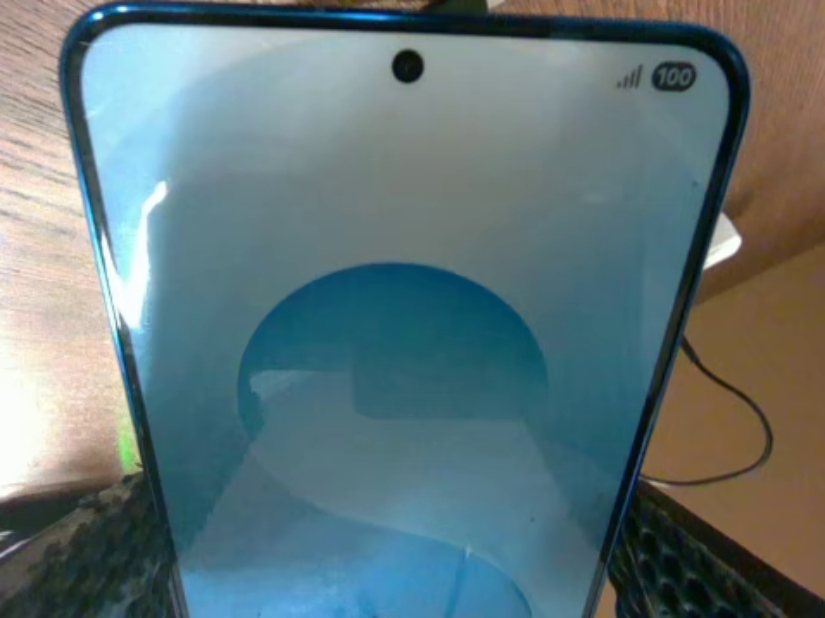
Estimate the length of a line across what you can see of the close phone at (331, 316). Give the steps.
Real span ≈ 7.8 cm
Edges: (108, 307), (680, 330)
Span in pixels = sqrt((680 - 108)^2 + (330 - 307)^2) = 572 px
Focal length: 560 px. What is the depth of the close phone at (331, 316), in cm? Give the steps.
Distance from the camera = focal length * real span / span in pixels = 560 * 7.8 / 572 = 7.6 cm
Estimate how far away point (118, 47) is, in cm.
6.3
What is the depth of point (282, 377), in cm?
8.1
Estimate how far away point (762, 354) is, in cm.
75.6
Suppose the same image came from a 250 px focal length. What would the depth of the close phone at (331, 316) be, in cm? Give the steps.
Distance from the camera = focal length * real span / span in pixels = 250 * 7.8 / 572 = 3.4 cm
